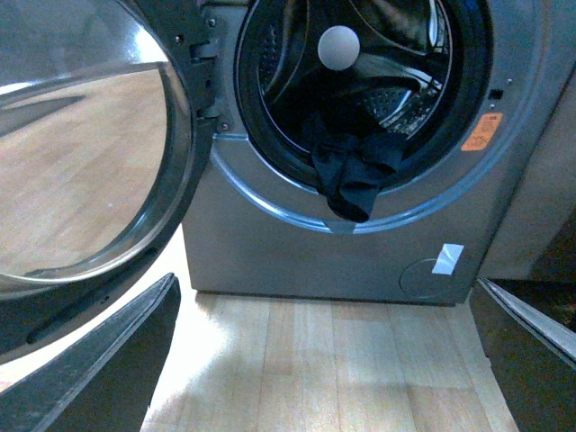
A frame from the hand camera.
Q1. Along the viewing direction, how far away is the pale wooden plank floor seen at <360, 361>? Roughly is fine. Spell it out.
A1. Seven hundred eight millimetres

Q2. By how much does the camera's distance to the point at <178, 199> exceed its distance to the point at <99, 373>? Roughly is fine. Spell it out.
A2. Four hundred sixty-eight millimetres

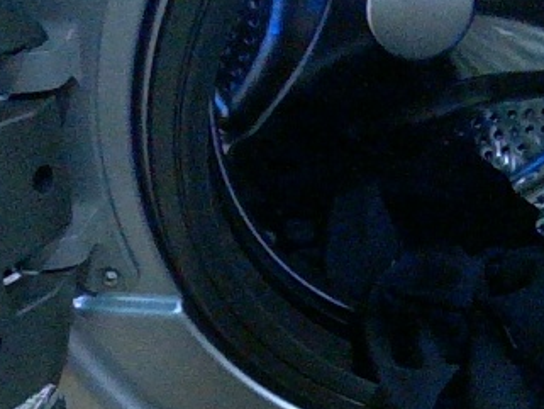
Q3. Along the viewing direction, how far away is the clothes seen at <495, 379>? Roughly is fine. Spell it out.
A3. Three hundred seventy-four millimetres

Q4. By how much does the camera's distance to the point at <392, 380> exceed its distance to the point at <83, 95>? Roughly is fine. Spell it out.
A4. One hundred millimetres

